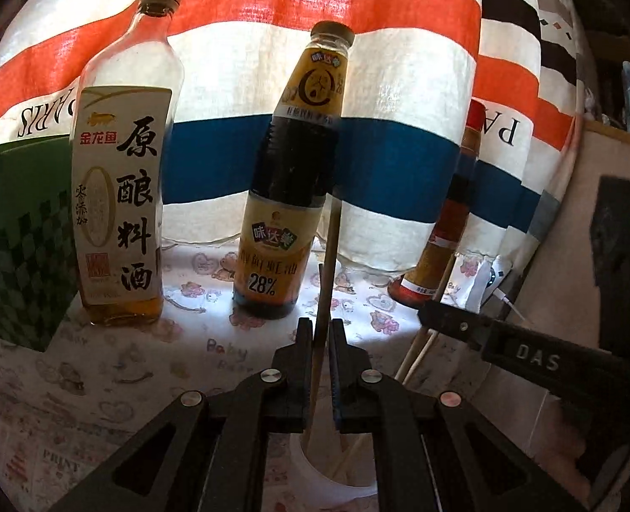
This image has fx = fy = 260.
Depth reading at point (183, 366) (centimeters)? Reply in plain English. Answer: Maybe 15.8 centimetres.
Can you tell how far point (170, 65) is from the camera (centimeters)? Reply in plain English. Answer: About 10.1 centimetres.
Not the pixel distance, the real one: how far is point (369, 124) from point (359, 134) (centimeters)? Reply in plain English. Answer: That's roughly 1.1 centimetres.
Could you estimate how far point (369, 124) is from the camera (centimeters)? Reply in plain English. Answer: Depth: 15.9 centimetres.
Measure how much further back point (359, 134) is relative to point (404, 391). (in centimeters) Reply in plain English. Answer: That's about 9.6 centimetres.
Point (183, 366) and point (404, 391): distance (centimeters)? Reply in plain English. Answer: Close to 15.6 centimetres.
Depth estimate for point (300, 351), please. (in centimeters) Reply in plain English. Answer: I'd say 9.4 centimetres.
